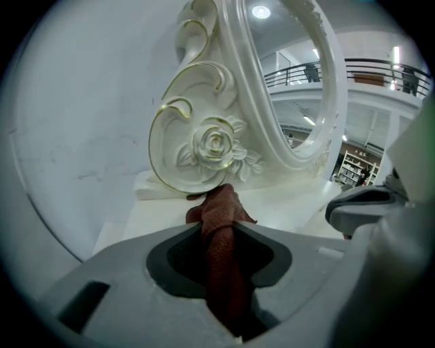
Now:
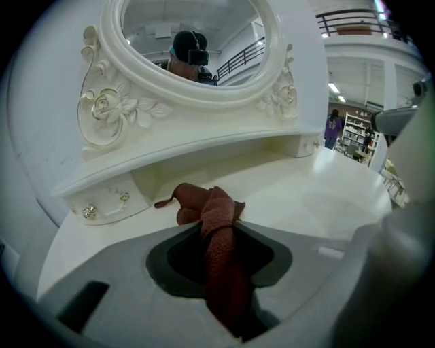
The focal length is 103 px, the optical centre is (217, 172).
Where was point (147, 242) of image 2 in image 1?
on the gripper
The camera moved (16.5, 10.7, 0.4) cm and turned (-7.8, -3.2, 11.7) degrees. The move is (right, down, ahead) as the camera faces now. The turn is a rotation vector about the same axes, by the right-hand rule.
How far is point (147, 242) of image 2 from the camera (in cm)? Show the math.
Match in image 1: it moves with the camera, so can't triangulate
Depth ≈ 5.9 cm
